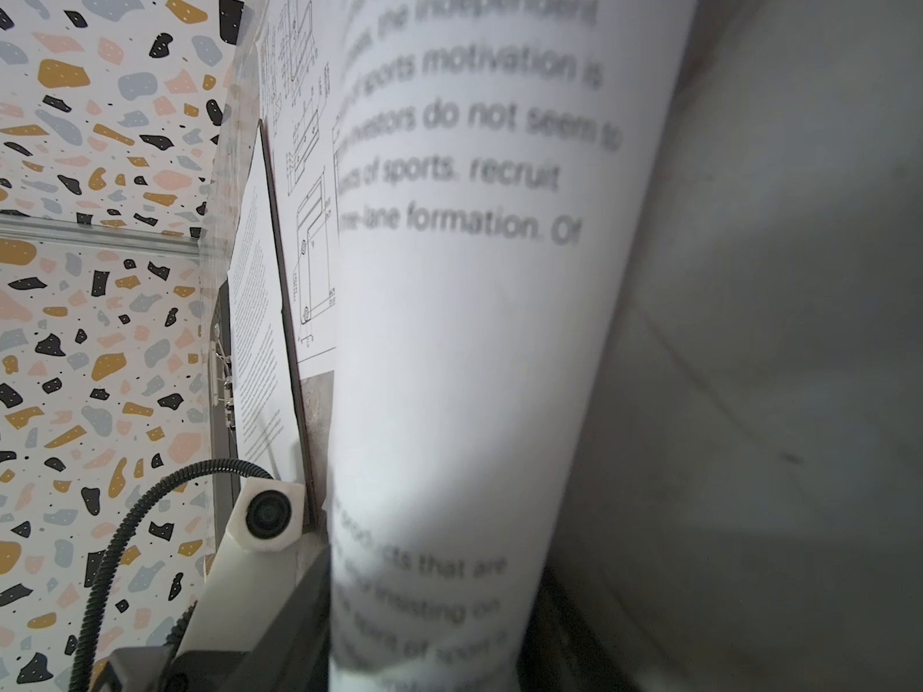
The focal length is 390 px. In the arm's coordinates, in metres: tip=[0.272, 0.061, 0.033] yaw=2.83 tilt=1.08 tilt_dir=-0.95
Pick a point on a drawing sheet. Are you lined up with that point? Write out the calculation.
Drawing sheet: pixel (295, 75)
Spot straight below the gripper: (489, 541)
Offset right in the picture: about -0.167 m
Offset up in the picture: about 0.230 m
Picture right, in the arm's axes = (cos(yaw), sin(yaw)) = (cos(2.83), sin(2.83)) = (-0.952, 0.307)
Picture up, in the arm's axes = (-sin(yaw), cos(yaw)) = (-0.307, -0.952)
Move = offset right * picture right + offset up * picture up = -0.167 * (-0.952, 0.307) + 0.230 * (-0.307, -0.952) = (0.088, -0.270) m
New position = tip + move = (0.272, 0.061) + (0.088, -0.270) = (0.360, -0.209) m
Distance to move = sqrt(0.088^2 + (-0.270)^2) = 0.284 m
Lined up (within 0.02 m)? 0.284 >= 0.02, so no
